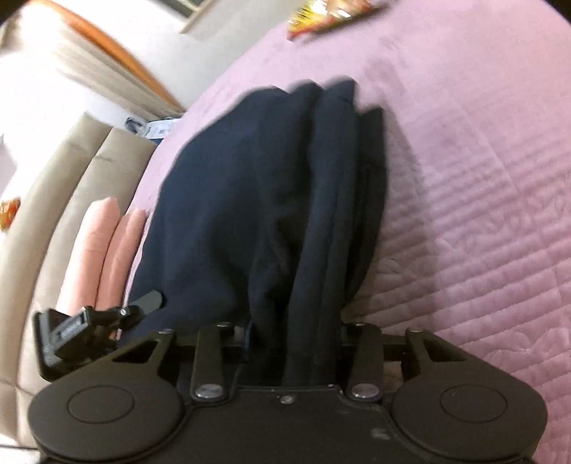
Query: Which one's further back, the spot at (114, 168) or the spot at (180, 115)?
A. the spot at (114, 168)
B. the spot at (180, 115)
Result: B.
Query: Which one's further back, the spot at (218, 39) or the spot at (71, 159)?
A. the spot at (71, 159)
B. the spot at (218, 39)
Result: B.
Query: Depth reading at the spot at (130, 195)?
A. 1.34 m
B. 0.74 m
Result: A.
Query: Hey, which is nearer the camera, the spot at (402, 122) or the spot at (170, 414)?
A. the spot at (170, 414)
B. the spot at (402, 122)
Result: A.
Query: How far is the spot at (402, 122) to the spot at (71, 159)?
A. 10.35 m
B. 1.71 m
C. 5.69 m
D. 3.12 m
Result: B.
